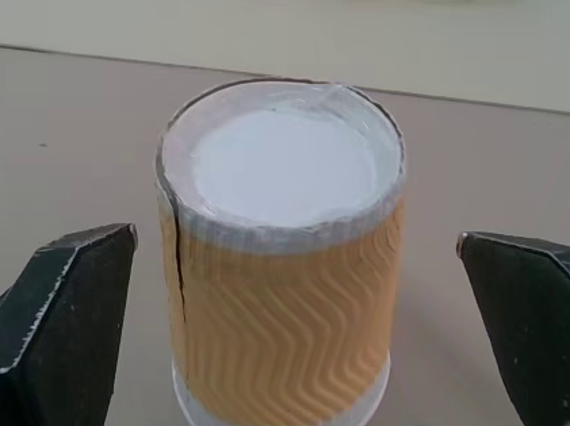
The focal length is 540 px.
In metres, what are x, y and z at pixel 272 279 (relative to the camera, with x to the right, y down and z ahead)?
(-0.003, 0.014, 0.110)

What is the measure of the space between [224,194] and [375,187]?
0.103 feet

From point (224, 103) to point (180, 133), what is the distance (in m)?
0.014

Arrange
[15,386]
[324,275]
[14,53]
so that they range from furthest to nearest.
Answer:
[14,53] → [324,275] → [15,386]

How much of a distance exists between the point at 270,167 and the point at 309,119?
0.020 meters

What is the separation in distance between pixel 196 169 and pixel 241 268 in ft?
0.080

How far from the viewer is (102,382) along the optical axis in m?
0.077

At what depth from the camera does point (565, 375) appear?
7.3 cm

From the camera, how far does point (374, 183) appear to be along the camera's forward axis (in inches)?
4.44

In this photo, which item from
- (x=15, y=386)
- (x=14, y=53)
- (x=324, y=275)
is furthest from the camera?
(x=14, y=53)

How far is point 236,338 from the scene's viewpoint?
120 mm

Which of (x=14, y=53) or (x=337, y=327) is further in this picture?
(x=14, y=53)

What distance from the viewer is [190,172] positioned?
0.381ft

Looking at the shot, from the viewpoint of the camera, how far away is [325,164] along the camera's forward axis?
11.7 centimetres

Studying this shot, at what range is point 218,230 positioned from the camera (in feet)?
0.352

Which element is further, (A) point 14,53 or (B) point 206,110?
(A) point 14,53

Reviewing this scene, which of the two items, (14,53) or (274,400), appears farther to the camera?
(14,53)

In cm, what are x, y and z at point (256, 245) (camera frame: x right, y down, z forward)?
(-0.6, 0.6, 10.6)

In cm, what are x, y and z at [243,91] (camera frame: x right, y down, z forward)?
(-1.1, -3.0, 13.3)

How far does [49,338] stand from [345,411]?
0.098 meters

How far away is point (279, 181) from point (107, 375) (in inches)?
2.05

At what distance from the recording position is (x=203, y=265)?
114 millimetres

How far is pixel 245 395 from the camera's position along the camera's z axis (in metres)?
0.130
